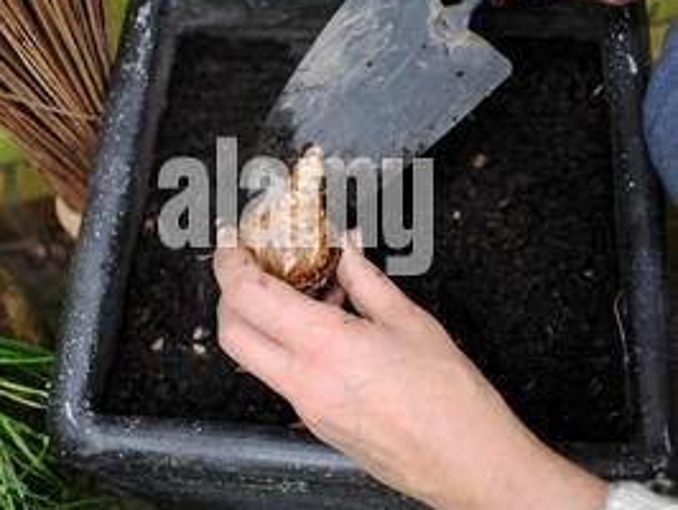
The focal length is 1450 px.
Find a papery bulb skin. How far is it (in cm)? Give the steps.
Location: (294, 228)
Edge pixels: (291, 284), (307, 149)
Size in the image = √((307 − 291)² + (284 − 149)²) = 136 px
True size ≈ 7.5 cm
Depth = focal length × true size ÷ size in the image = 1450 × 7.5 ÷ 136 = 80.0 cm
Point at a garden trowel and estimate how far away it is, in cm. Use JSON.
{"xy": [386, 72], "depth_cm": 82.9}
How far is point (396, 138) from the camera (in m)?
0.837
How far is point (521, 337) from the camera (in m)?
0.832
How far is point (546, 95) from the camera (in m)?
0.887
